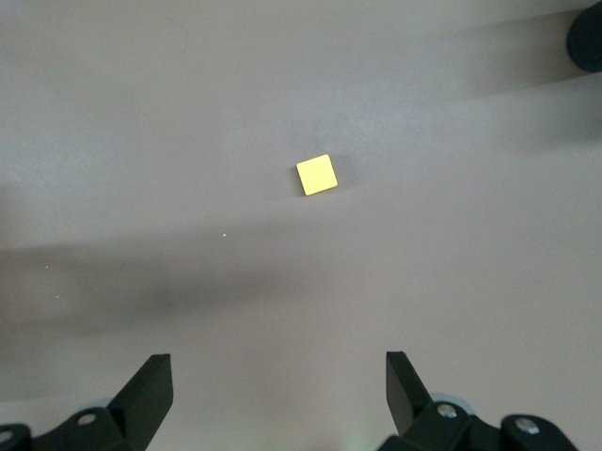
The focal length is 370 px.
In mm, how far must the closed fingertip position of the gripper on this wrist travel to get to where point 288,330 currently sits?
474

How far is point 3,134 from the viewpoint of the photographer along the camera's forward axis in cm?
57.6

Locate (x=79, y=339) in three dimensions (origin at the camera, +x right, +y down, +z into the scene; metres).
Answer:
(-0.394, 0.199, 0.634)

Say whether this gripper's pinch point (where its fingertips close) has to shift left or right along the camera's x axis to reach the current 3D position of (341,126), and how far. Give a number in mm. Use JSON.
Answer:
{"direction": "right", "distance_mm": 71}

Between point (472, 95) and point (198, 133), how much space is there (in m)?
0.428

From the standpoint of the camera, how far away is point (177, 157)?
0.578 metres

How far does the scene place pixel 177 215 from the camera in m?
0.593

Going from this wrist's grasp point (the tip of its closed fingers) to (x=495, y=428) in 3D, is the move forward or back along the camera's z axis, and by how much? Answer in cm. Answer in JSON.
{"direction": "back", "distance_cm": 6.0}

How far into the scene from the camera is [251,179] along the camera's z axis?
0.582 m

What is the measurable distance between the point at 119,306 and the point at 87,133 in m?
0.291

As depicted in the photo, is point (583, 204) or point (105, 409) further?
point (583, 204)

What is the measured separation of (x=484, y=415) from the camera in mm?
643

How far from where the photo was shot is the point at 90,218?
59.7cm

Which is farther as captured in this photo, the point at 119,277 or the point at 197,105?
the point at 119,277

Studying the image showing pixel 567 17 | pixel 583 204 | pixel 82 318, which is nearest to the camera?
pixel 567 17

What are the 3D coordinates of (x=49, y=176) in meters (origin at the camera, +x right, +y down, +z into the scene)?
(-0.413, -0.083, 0.586)

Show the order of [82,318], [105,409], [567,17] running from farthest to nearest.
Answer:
[82,318] → [567,17] → [105,409]

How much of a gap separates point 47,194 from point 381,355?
24.45 inches

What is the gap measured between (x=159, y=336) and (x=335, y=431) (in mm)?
358

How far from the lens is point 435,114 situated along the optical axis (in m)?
0.558

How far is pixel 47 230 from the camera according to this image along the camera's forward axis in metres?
0.602

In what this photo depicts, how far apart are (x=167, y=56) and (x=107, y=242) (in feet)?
1.033

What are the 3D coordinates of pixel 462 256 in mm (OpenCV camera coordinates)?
(261, 48, 595)

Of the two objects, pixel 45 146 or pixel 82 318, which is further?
pixel 82 318

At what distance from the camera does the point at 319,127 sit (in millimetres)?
566

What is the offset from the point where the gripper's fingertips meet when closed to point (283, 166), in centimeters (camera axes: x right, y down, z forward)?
(-2.0, -15.5, 41.4)

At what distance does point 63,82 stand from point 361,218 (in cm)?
51.4
